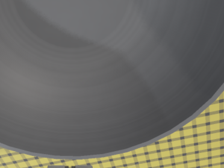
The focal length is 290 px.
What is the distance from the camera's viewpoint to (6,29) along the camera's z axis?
16.6 cm

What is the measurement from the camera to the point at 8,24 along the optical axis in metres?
0.17

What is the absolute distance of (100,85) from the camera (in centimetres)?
18.4

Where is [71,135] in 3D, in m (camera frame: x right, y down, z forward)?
(-0.025, 0.032, 0.174)

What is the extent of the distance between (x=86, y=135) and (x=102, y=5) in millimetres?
78

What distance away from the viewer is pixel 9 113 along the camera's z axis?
6.59 inches

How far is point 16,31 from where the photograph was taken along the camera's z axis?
0.551 ft

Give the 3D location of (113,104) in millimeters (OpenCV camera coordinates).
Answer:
(1, 13, 181)

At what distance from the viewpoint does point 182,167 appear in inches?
10.13

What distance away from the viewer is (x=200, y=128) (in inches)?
9.12

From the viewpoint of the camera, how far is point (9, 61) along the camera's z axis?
17.1 centimetres

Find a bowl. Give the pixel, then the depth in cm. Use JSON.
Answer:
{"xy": [67, 37], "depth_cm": 17.4}
